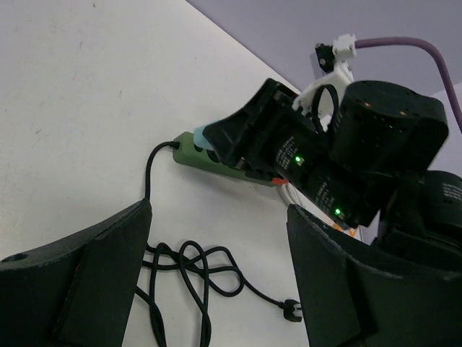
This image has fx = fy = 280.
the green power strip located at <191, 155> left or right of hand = left
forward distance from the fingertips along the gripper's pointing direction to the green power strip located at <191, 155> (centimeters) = 22.9
